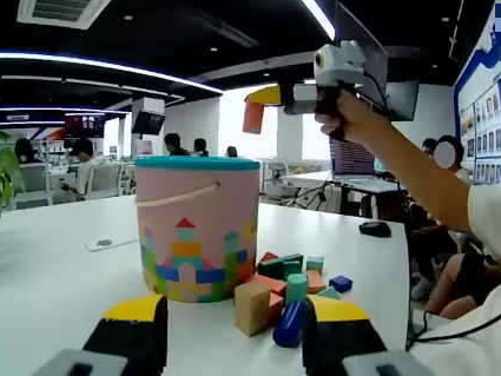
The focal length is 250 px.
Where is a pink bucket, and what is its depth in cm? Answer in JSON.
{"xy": [197, 204], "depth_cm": 30.8}
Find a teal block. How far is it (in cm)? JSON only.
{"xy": [315, 263], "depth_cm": 40.3}
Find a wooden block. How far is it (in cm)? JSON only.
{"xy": [252, 294], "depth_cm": 25.5}
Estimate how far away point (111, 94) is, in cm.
589.9
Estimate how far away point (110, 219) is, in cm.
71.9
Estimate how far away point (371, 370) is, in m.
0.05
